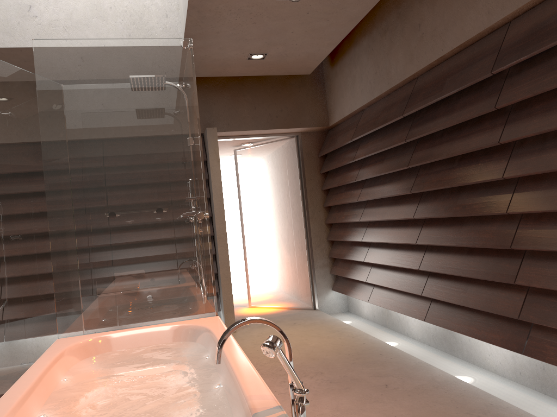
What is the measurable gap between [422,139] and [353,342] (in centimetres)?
168

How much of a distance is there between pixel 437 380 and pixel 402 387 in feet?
0.74

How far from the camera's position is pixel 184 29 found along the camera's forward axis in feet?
11.8

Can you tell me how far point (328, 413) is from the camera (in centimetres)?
253

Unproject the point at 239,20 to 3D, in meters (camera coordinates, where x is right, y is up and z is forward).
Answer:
(-0.28, 1.36, 3.47)

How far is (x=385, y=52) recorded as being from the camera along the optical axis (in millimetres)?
3873

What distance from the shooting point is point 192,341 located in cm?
265

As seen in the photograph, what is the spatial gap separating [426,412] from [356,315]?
2.79 metres

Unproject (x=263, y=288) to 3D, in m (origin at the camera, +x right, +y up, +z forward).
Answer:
(-0.18, -0.96, 5.81)

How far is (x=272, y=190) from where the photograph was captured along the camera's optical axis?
5.68 m

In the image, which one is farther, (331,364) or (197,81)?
(197,81)

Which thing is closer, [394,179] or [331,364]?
[331,364]

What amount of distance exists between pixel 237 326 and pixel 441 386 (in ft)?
6.13

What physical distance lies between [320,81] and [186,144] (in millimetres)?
2728

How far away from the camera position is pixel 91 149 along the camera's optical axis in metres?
2.79

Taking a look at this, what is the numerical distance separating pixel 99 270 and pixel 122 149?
0.72 metres

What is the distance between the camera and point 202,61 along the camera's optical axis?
4243 mm

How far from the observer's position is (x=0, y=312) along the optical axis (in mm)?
2795

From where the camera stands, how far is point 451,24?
9.90ft

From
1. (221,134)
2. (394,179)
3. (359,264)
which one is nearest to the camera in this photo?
(394,179)

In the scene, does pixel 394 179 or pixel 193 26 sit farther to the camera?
pixel 394 179

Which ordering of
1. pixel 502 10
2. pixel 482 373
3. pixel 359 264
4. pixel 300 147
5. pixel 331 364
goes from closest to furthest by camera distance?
1. pixel 502 10
2. pixel 482 373
3. pixel 331 364
4. pixel 359 264
5. pixel 300 147

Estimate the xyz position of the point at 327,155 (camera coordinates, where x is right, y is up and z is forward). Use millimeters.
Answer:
(554, 604, 5490)
